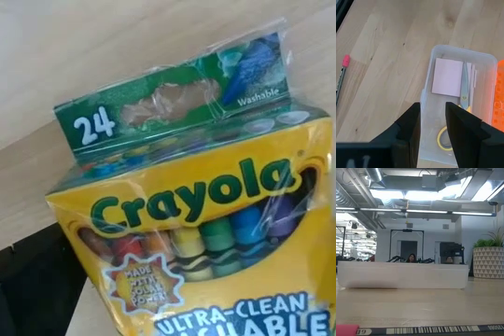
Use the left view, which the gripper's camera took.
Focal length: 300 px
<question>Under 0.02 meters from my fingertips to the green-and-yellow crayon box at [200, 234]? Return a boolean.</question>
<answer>False</answer>
